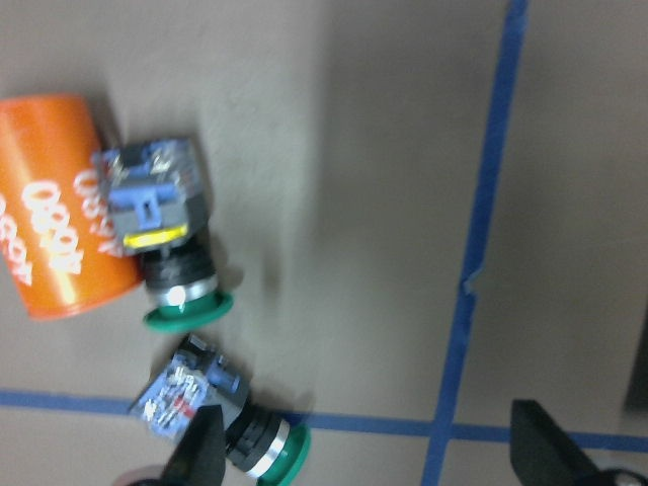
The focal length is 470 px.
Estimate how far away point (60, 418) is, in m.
0.234
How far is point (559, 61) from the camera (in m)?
0.207
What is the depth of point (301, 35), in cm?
19.9
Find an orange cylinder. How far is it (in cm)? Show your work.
Pixel: (68, 265)
Edges: (20, 98), (85, 310)
Span in pixels = √((85 − 20)² + (310 − 98)²) = 222 px
Physical span ≈ 8.0 cm
Distance = focal length × physical span ÷ span in pixels = 470 × 8.0 ÷ 222 = 16.9 cm
